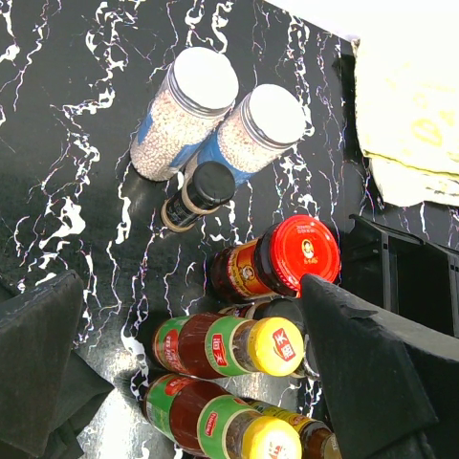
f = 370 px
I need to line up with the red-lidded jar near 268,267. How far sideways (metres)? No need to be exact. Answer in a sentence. The lateral shift required before the jaws line up with the red-lidded jar near 268,267 is 0.06 m right.
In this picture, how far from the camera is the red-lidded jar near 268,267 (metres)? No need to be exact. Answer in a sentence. Seen from the camera, the red-lidded jar near 268,267 lies at a depth of 0.31 m.
